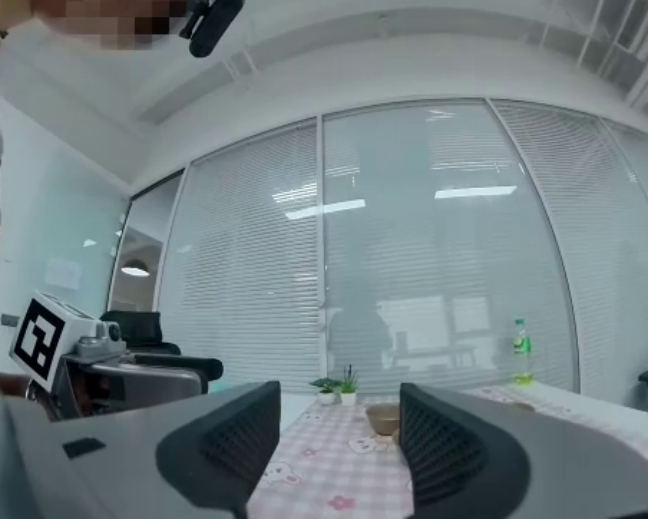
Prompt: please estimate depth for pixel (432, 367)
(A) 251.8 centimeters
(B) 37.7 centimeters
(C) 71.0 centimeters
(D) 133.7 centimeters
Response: C

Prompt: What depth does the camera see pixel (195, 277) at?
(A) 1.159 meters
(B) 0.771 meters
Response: A

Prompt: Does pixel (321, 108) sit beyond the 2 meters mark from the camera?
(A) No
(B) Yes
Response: A

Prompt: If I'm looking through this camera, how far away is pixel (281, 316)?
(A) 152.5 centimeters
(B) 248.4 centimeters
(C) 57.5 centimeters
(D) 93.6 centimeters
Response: D

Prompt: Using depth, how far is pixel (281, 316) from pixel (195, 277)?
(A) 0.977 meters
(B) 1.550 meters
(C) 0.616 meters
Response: C

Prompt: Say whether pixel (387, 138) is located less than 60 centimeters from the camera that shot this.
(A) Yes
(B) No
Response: B

